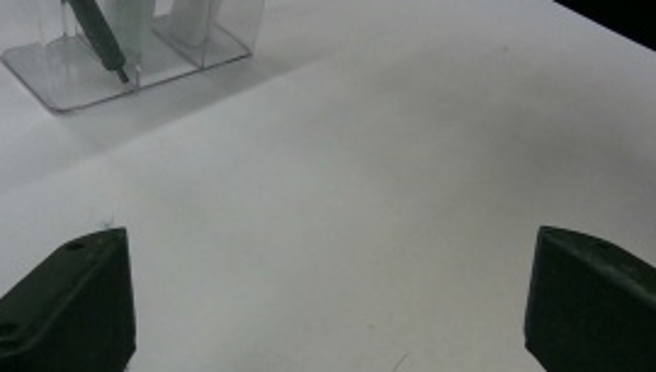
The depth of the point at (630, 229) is 0.296 metres.
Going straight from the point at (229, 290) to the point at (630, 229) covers 0.226 metres.
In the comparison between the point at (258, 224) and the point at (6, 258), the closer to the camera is the point at (6, 258).
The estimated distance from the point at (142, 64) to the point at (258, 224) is 0.101 metres.
